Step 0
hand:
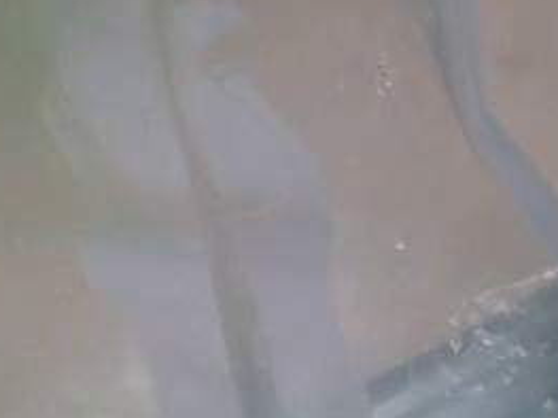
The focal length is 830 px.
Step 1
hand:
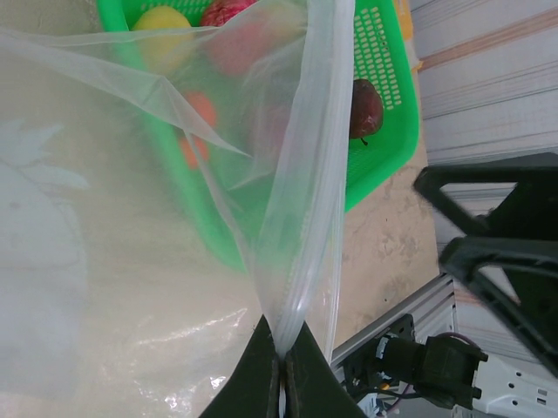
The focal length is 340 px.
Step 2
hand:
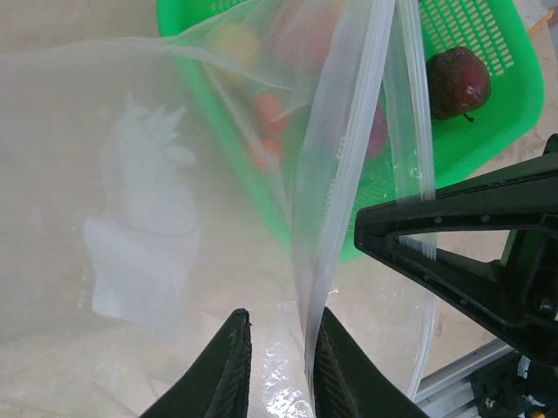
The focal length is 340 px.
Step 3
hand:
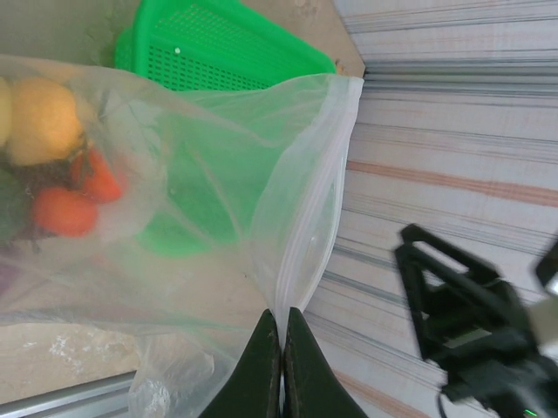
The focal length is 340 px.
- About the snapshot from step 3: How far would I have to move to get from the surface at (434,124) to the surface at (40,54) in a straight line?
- 31.4 inches
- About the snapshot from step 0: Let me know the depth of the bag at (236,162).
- 15.1 inches
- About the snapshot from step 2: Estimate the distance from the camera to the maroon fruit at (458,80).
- 14.8 inches
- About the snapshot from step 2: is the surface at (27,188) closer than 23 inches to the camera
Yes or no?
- Yes
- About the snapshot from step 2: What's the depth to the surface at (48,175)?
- 11.2 inches
